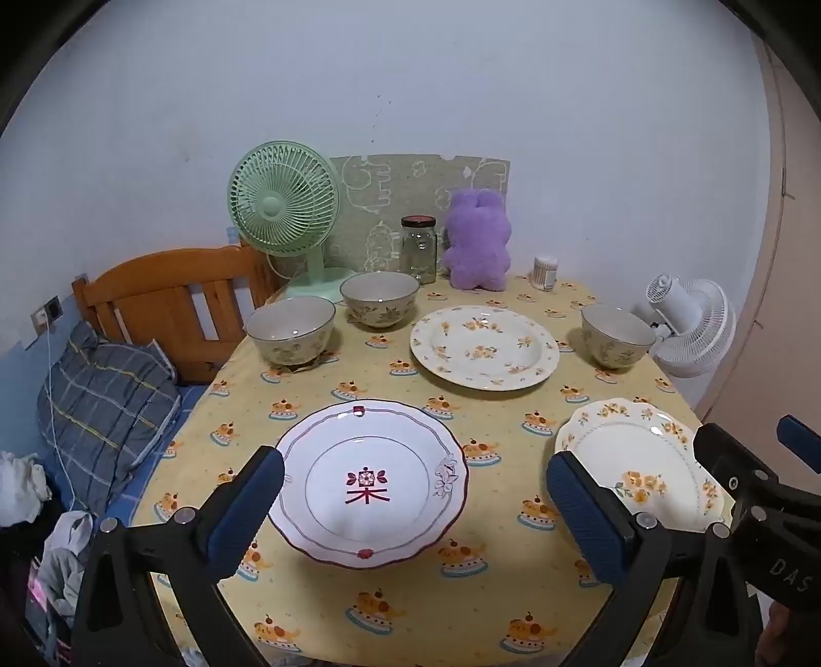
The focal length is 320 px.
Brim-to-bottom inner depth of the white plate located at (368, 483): 2.7 cm
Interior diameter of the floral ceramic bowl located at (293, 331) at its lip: 11.6 cm
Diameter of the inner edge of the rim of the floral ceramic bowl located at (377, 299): 11.4 cm
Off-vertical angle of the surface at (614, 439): 73°
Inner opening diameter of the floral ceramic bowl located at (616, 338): 11.7 cm
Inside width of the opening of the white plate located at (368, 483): 16.0 cm
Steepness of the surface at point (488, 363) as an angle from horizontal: 3°
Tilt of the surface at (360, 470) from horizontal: 2°
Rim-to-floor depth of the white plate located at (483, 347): 2.8 cm
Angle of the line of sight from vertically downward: 59°
